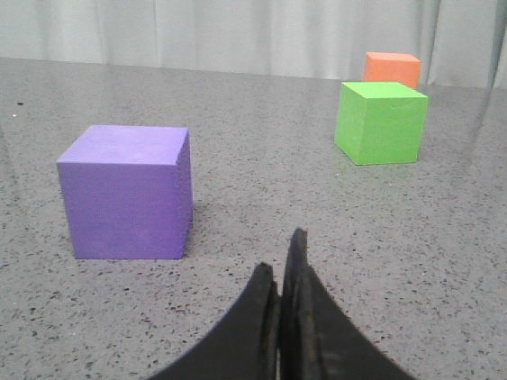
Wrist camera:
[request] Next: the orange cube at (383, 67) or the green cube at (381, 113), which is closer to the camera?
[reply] the green cube
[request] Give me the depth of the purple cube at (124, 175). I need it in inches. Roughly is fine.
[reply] 9 in
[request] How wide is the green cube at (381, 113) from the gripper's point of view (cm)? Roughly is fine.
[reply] 8 cm
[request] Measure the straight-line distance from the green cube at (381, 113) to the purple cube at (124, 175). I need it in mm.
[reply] 233 mm
